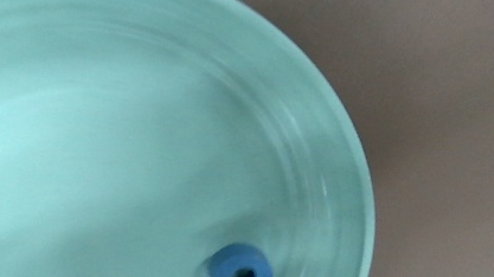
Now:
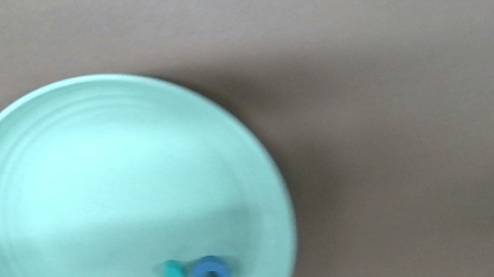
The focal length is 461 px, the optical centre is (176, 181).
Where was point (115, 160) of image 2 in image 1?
[40, 134]
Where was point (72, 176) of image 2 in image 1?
out of view
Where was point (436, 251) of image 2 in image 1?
out of view
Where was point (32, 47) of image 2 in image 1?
out of view
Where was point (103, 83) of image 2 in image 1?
out of view
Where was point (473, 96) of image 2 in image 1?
out of view
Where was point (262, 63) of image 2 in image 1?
out of view
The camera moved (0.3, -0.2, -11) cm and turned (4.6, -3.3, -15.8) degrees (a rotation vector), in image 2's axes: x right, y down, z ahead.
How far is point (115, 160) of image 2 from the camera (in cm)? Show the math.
Same point in image 1: (40, 134)
Lens distortion: small
Corrected for the turn = (40, 134) rotated by (-4.6, 3.3, 15.8) degrees = (81, 140)
Parallax in x = 81 - 115 = -34 px
Pixels from centre = 81 - 176 = -95 px
Depth = (focal length * move right - pixels from centre * move ahead) / parallax = (461 * 0.3 - (-95) * (-11)) / (-34) = (138.3 - 1045) / (-34) = -906.7 / (-34) = 26.7 cm
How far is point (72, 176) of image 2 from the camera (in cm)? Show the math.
Same point in image 1: out of view, so can't triangulate
Depth ≈ 27.0 cm
